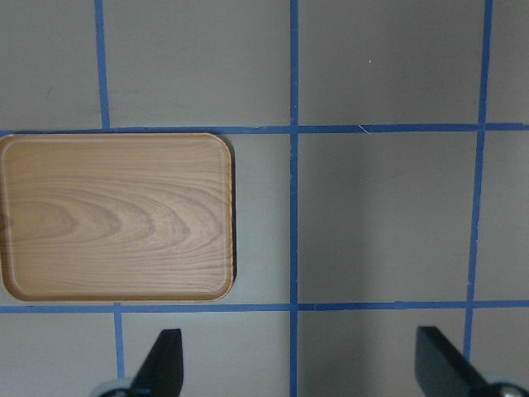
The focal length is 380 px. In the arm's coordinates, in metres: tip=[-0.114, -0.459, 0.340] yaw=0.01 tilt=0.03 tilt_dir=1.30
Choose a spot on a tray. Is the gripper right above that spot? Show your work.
Tray: pixel (114, 217)
Spot straight below the gripper: (276, 221)
Error right in the picture ≈ -0.214 m
Error up in the picture ≈ 0.011 m
Picture right, in the arm's axes = (cos(yaw), sin(yaw)) = (cos(0.01), sin(0.01)) = (1.000, 0.010)
Picture up, in the arm's axes = (-sin(yaw), cos(yaw)) = (-0.010, 1.000)
Move = error right × picture right + error up × picture up = -0.214 × (1.000, 0.010) + 0.011 × (-0.010, 1.000) = (-0.214, 0.009) m
Goal = tip + move = (-0.114, -0.459) + (-0.214, 0.009) = (-0.328, -0.450) m
Distance to move = √((-0.214)² + 0.009²) = 0.214 m
Lined up (within 0.02 m)? 0.214 ≥ 0.02, so no
